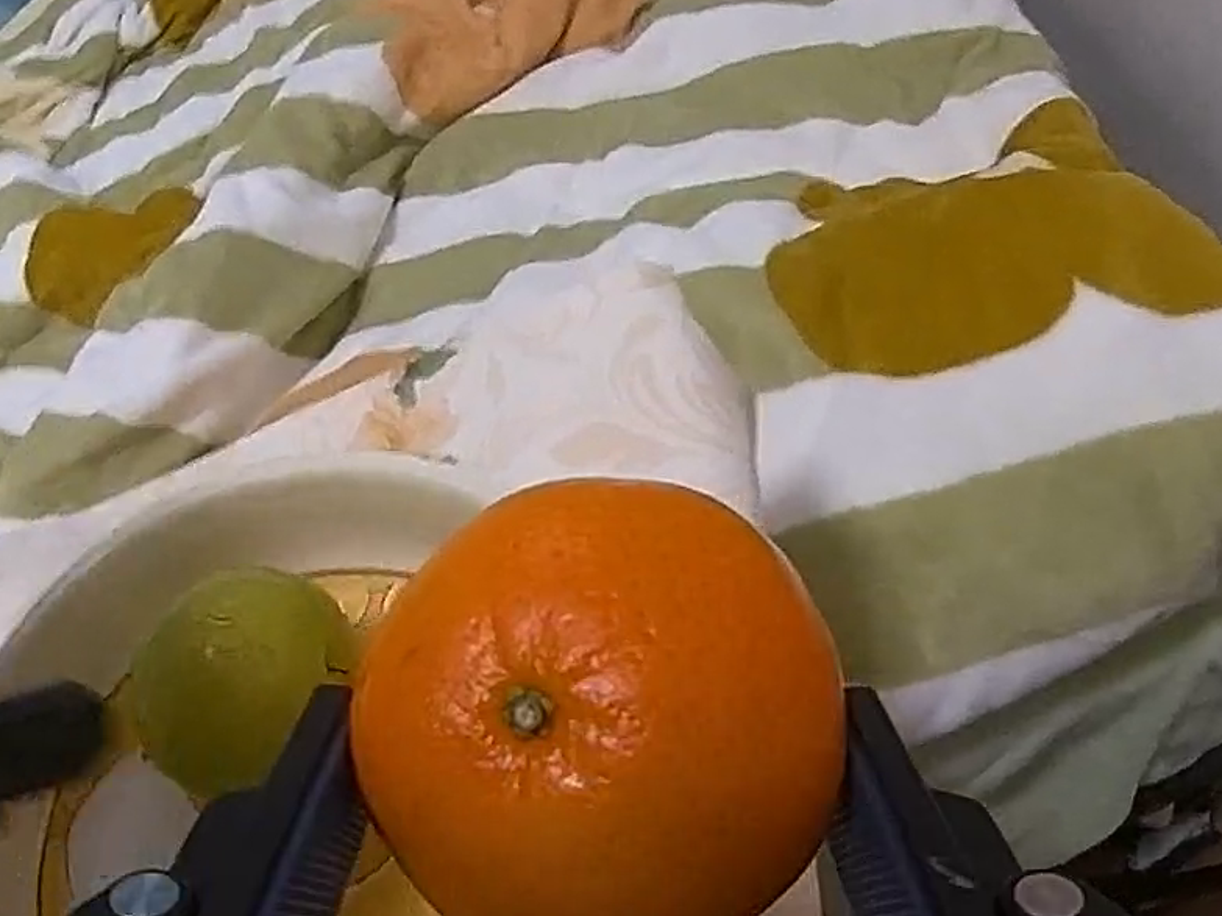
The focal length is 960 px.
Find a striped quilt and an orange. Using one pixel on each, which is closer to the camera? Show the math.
Striped quilt: pixel (244, 173), depth: about 59.4 cm
Orange: pixel (600, 715), depth: about 8.8 cm
Comparison: 8.8 < 59.4
Closer to the camera: orange
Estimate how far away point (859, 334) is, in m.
0.40
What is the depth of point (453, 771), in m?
0.09
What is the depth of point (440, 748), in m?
0.09
